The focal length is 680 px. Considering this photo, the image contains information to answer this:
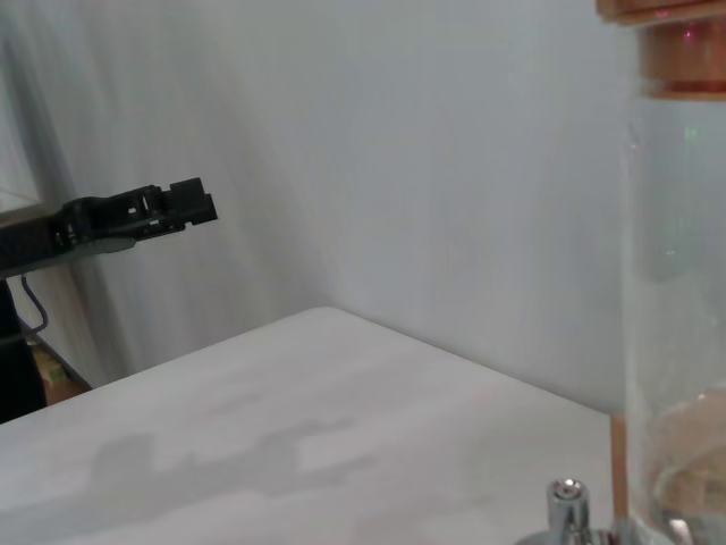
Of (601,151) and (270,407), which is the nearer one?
(601,151)

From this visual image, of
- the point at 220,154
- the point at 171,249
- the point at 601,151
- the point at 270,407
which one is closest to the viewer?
the point at 601,151

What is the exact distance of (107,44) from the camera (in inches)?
44.12

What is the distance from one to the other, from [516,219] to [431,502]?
22.7 cm

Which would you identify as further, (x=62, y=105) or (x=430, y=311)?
(x=62, y=105)

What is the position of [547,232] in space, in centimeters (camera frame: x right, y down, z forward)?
(13.6, -3.2, 53.0)

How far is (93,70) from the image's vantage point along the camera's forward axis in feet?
3.958

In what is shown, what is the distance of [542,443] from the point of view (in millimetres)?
527

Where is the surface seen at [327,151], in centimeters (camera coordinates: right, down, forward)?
(-4.6, -13.0, 72.8)

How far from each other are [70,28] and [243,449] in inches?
38.11

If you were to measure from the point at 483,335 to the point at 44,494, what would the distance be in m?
0.397

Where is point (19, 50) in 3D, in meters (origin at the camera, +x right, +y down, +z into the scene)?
(-0.772, -0.492, 1.524)

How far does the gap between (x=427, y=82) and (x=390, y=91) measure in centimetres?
4.9

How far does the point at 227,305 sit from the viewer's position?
107.4cm

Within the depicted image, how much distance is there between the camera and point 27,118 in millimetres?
1646

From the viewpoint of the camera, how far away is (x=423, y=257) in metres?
0.658

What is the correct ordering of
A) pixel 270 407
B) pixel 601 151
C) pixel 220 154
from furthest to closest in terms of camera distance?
pixel 220 154 → pixel 270 407 → pixel 601 151

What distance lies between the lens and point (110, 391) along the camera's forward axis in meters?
0.726

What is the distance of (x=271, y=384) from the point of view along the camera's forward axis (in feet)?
2.231

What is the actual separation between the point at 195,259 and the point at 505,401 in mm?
672

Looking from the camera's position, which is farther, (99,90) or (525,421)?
(99,90)

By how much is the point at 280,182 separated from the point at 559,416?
0.437 meters

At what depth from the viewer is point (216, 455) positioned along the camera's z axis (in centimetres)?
58.0
